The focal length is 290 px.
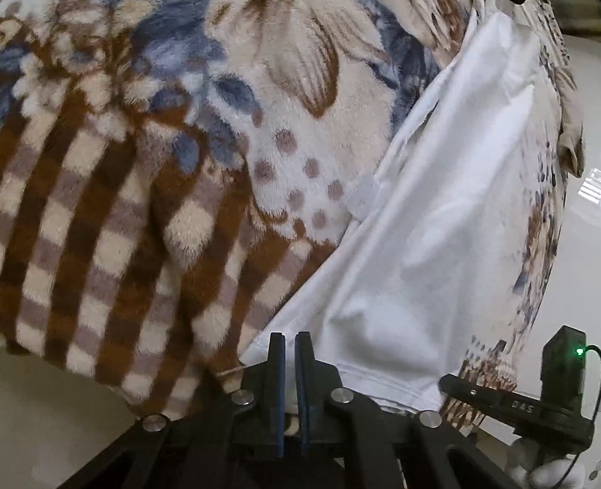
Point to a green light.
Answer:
(580, 352)

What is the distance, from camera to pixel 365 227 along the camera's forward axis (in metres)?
0.149

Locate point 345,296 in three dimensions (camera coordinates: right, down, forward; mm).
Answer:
(24, 28, 148)

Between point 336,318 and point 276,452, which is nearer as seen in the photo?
point 276,452

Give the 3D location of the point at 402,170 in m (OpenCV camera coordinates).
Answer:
(0.060, -0.044, 0.156)

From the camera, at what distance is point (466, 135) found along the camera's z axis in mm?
183

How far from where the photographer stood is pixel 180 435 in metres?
0.059

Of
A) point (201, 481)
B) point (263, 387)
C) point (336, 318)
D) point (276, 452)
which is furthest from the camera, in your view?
point (336, 318)

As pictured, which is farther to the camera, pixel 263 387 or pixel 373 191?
pixel 373 191

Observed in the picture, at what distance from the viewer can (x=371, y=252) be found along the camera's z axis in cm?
15.0

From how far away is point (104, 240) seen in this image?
92mm

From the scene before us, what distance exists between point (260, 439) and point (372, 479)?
3.4 cm

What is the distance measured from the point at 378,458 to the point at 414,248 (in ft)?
0.454

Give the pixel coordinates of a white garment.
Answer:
[436,238]

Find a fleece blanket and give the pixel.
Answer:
(135,145)

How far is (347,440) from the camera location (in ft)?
0.205

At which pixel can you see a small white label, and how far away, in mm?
[361, 198], 146 mm

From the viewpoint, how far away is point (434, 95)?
16.0 centimetres

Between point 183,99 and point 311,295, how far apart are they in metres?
0.108

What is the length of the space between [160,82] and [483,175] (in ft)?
0.769

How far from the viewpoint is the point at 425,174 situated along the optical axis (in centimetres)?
16.3
